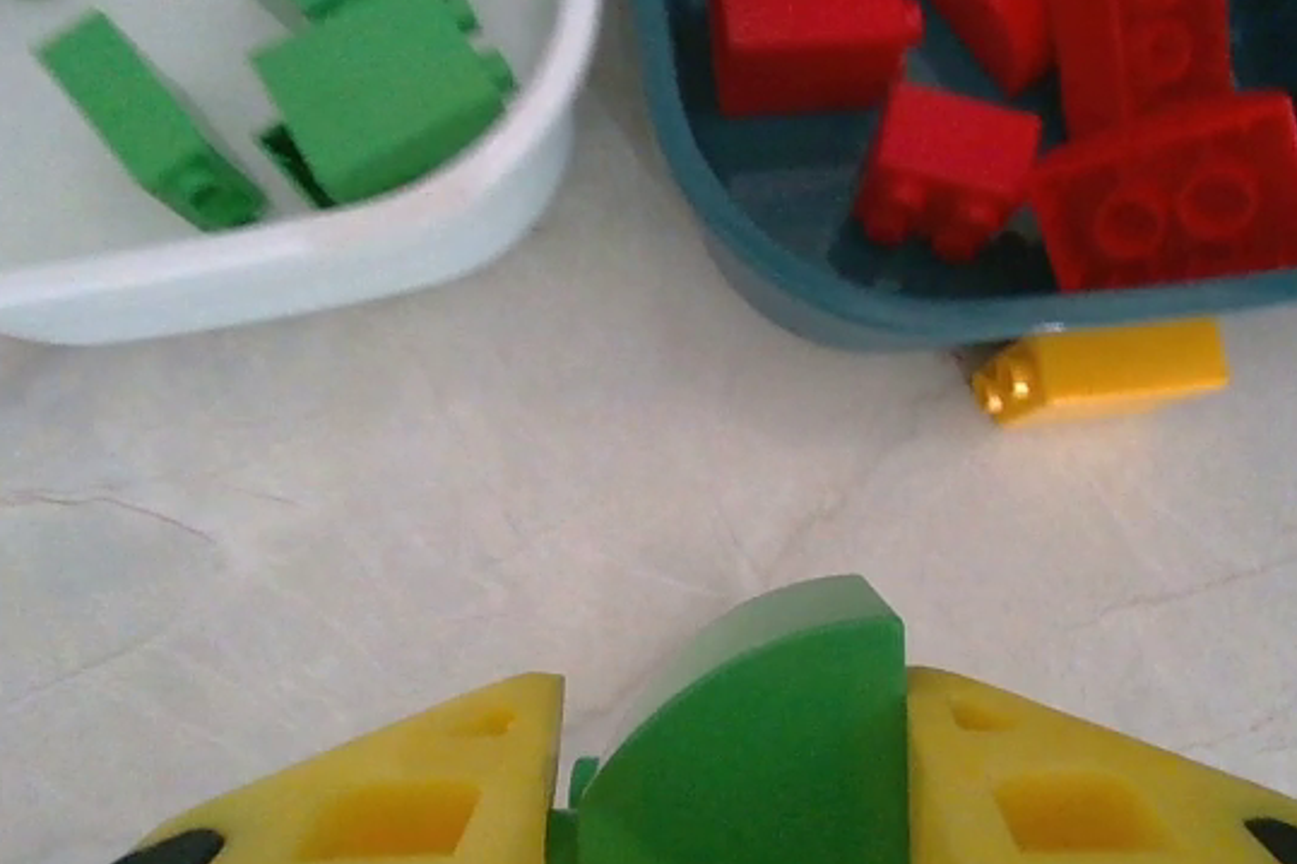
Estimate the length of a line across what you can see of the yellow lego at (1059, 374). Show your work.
Actual size ≈ 5.1 cm
Edge pixels: (970, 386), (1225, 352)
Size in pixels = sqrt((1225 - 970)^2 + (386 - 352)^2) = 257 px
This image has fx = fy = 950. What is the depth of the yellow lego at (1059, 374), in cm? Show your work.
Distance = focal length * actual size / size in pixels = 950 * 5.1 / 257 = 18.9 cm
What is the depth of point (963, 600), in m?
0.21
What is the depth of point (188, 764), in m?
0.19
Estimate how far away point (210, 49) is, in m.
0.22
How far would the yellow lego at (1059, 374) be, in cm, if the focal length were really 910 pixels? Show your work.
Distance = focal length * actual size / size in pixels = 910 * 5.1 / 257 = 18.1 cm
